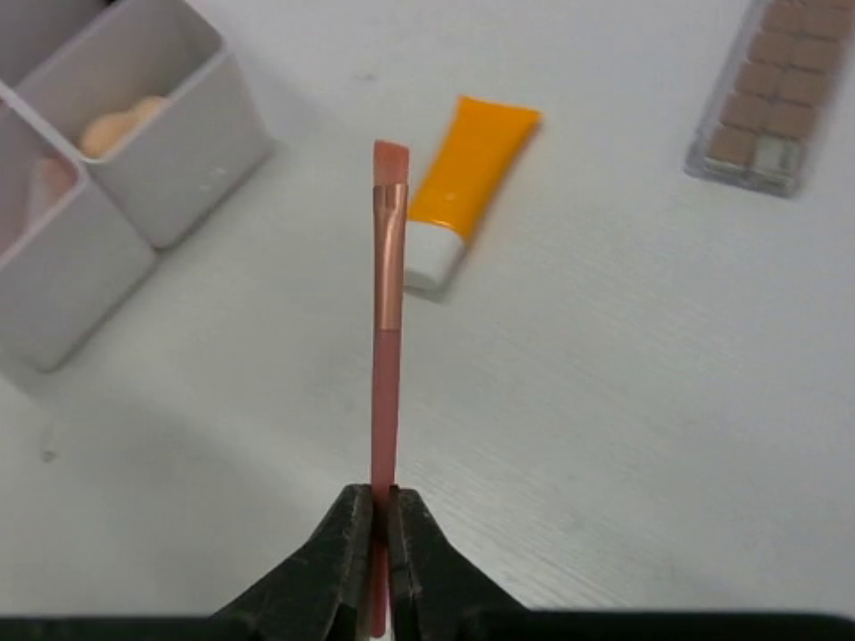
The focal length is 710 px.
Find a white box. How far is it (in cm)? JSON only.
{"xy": [181, 158], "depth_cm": 35.4}
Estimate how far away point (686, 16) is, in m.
0.371
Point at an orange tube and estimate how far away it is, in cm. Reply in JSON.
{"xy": [466, 184], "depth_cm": 34.0}
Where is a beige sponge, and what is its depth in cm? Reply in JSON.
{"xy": [118, 125], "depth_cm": 34.2}
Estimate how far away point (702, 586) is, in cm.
26.7
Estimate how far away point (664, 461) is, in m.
0.287
